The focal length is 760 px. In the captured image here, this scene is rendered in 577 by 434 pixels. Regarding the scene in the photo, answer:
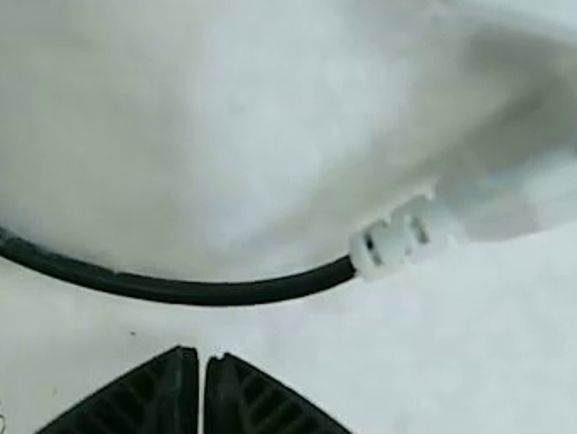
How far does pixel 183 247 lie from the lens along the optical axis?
0.137 m

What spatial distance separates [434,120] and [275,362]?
0.179ft

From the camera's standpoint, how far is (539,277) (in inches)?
5.47

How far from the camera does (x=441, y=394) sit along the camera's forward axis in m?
0.151

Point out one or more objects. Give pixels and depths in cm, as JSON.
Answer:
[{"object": "loose white plug", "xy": [533, 186], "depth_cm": 11.5}]

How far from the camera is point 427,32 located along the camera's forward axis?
0.396 feet

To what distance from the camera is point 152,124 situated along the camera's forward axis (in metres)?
0.127

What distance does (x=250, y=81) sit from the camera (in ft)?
0.407

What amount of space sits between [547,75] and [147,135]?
0.211ft

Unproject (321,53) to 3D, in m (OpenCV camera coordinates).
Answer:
(0.005, -0.025, 0.122)

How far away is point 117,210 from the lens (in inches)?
5.28

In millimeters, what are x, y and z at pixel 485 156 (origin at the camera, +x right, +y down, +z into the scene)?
(32, -10, 126)

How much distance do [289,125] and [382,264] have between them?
0.028 meters

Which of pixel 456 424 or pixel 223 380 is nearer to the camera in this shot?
pixel 223 380

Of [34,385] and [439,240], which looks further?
[34,385]

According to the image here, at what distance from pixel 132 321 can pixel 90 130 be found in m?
0.038

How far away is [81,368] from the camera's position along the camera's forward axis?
0.148 metres

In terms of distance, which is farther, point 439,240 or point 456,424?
point 456,424
